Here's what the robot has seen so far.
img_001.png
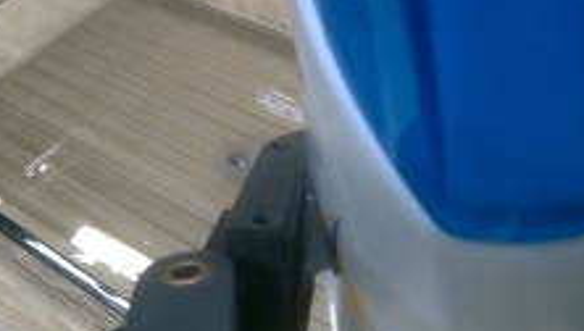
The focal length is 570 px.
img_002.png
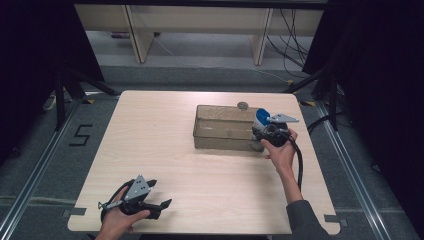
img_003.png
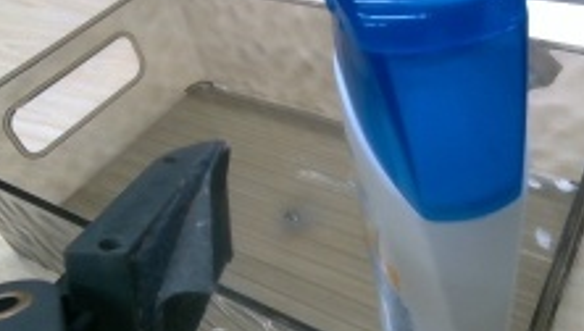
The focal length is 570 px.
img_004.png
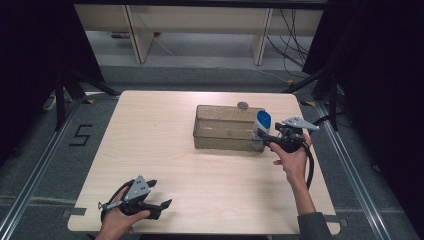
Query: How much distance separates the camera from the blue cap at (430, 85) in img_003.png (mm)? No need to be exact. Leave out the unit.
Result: 90
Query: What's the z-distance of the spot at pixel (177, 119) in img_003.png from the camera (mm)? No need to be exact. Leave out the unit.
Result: 363
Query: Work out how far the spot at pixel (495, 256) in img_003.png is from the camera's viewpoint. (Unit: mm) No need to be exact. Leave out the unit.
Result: 106
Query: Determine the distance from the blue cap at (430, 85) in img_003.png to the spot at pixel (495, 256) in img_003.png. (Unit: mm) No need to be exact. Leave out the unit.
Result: 38
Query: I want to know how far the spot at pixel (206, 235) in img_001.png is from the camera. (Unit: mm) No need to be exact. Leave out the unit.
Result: 213
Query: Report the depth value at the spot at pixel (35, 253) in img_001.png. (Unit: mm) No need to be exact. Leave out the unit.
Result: 123
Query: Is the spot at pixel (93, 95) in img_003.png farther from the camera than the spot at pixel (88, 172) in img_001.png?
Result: yes
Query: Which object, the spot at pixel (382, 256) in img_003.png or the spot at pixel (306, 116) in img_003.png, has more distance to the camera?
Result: spot at pixel (306, 116) in img_003.png
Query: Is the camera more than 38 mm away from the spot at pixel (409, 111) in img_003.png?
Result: yes
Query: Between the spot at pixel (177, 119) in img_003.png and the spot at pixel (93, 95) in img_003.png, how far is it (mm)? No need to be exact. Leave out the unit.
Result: 78
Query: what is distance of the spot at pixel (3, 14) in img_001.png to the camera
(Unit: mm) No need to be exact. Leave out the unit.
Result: 264
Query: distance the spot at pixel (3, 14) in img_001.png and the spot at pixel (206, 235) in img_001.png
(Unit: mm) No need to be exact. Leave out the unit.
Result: 141
